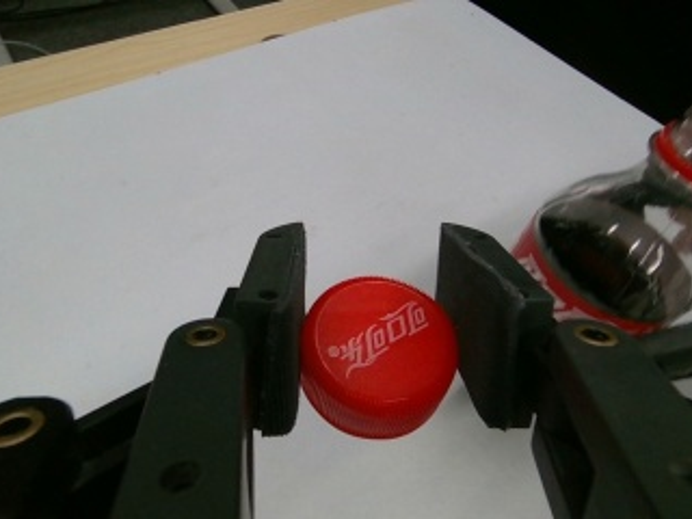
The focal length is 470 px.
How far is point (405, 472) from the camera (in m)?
0.25
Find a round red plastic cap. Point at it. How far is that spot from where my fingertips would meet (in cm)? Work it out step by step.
Where the fingertips would meet: at (379, 290), depth ≈ 11.4 cm
Round red plastic cap: at (377, 353), depth ≈ 9.1 cm
Forward = object depth - fingertip depth = 9.1 - 11.4 = -2.3 cm
Right of the fingertips ≈ -0.2 cm
Down from the fingertips ≈ 1.1 cm
Straight-line distance = √(forward² + right² + down²) = √((-2.3)² + (-0.2)² + 1.1²) = 2.6 cm
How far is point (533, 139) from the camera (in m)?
0.43
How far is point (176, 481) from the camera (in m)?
0.05
